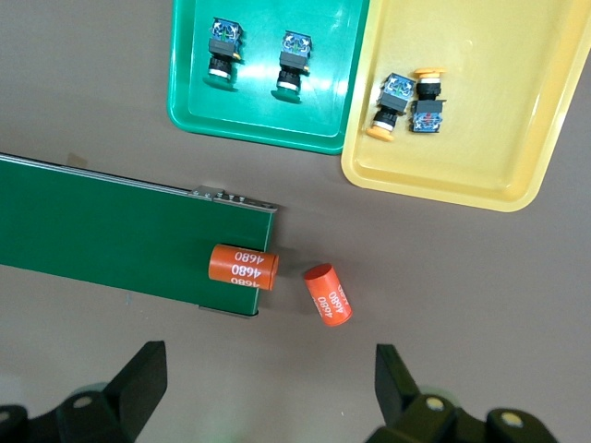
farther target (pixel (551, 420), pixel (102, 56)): pixel (551, 420)
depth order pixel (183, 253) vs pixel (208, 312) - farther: pixel (208, 312)
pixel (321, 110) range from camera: 48.3 cm
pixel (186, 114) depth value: 48.6 cm
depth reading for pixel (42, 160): 52.6 cm
